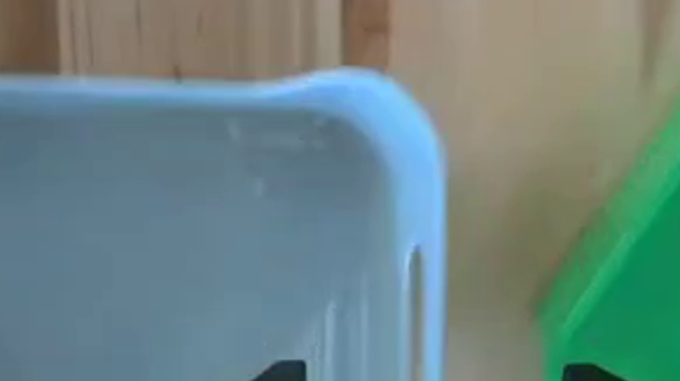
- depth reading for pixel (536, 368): 260 mm
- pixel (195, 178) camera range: 251 mm
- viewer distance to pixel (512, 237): 258 mm
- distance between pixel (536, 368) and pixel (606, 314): 31 mm
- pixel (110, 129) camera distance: 248 mm
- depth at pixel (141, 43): 249 mm
